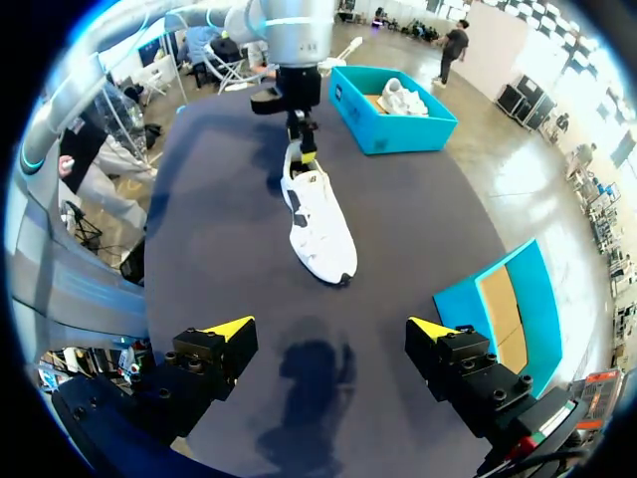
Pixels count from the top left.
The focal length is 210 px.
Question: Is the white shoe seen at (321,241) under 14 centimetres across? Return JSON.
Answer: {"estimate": true}

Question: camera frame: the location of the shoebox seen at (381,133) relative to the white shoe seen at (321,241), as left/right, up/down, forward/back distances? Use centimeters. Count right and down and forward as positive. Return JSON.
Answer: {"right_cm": 14.5, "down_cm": -28.1, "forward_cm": 11.8}

